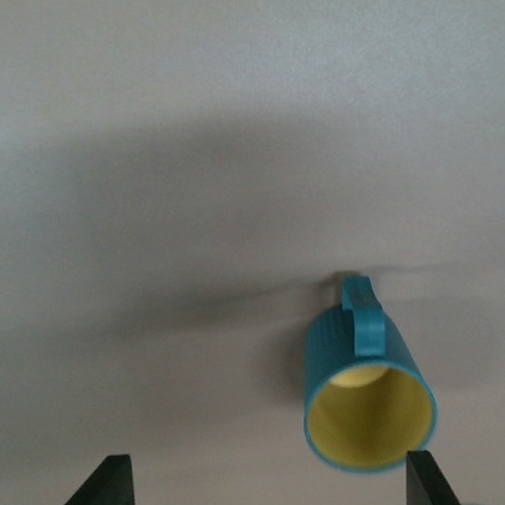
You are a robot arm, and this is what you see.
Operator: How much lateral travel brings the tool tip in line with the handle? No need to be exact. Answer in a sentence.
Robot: The left-right offset of the handle with respect to the end effector is 5 cm right.
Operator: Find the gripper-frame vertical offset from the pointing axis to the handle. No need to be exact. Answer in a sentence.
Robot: The up/down move of the end effector in its own frame that lines it up with the handle is 4 cm up.
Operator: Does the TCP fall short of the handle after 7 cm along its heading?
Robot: Yep
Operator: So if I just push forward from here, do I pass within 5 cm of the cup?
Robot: Nope
